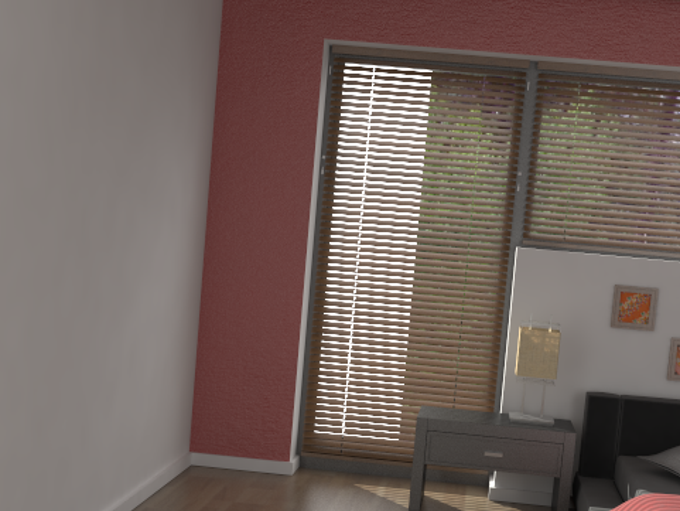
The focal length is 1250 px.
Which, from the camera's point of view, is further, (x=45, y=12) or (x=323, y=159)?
(x=323, y=159)

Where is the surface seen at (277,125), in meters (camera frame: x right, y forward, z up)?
(-0.30, 6.07, 0.62)

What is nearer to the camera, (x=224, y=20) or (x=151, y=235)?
(x=151, y=235)

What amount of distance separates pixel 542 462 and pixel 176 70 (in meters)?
2.29

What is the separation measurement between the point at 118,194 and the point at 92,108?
45 centimetres

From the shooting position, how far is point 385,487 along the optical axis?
5959mm

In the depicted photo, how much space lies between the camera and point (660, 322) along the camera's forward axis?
18.9 feet

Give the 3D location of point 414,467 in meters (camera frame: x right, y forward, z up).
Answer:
(0.33, 5.47, -0.93)

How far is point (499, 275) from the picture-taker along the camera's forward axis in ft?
20.1

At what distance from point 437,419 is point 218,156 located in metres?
1.69

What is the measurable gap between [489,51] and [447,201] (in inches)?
29.3

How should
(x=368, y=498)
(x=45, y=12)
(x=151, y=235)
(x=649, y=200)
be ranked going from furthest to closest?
(x=649, y=200), (x=368, y=498), (x=151, y=235), (x=45, y=12)

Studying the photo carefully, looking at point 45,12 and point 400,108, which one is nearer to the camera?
point 45,12

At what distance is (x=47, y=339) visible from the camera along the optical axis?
4.03 meters

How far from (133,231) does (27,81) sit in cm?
126

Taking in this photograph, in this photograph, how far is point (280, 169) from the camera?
6.07 m

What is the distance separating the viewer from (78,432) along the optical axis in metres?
4.41

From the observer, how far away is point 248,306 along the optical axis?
240 inches

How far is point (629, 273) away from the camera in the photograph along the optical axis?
5.78 metres

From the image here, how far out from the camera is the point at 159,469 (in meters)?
5.58

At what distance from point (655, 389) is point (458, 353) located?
973 millimetres

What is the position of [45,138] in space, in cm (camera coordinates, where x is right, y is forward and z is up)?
(-89, 388, 35)

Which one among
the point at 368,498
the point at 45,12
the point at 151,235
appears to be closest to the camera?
the point at 45,12
